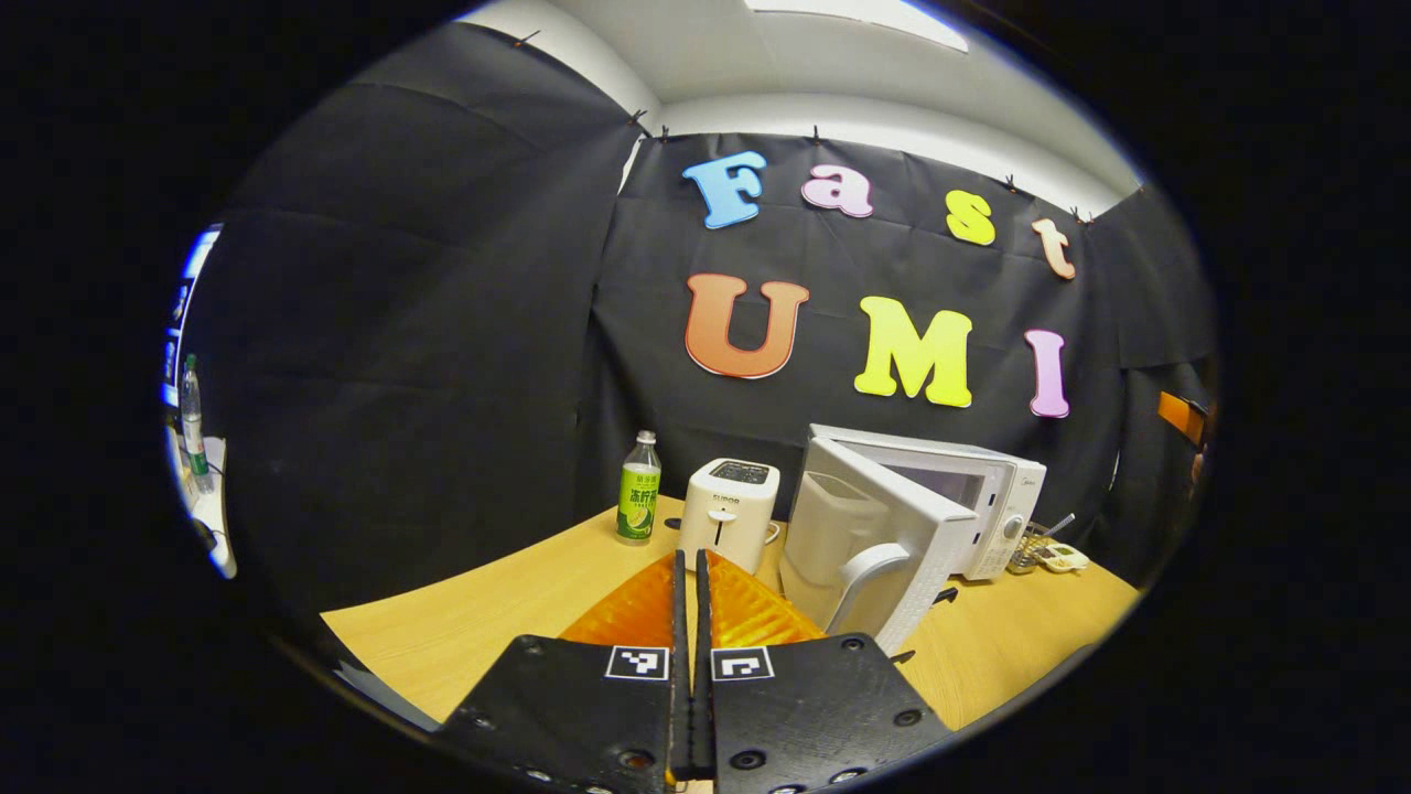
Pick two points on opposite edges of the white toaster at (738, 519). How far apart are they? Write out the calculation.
Real size ≈ 11.6 cm
Edge pixels: (683, 508), (769, 525)
Size in pixels = sqrt((769 - 683)^2 + (525 - 508)^2) = 88 px
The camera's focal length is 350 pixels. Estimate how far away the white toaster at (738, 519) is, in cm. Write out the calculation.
Distance = focal length * real size / size in pixels = 350 * 11.6 / 88 = 46.1 cm
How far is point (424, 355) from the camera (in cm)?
52.6
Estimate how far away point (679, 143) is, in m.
0.96
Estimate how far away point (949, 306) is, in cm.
79.7
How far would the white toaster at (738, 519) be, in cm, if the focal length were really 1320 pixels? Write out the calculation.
Distance = focal length * real size / size in pixels = 1320 * 11.6 / 88 = 174.0 cm
